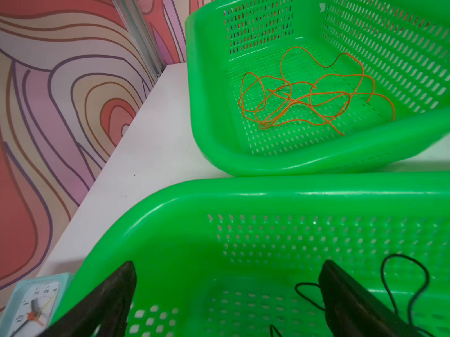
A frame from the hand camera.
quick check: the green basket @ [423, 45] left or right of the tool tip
Right
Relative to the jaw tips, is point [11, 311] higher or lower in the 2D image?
Lower
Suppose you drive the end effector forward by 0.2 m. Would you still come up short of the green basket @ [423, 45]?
No
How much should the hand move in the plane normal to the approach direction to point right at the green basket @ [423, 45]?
0.205 m right and 0.105 m up
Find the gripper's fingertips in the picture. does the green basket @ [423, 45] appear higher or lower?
Higher
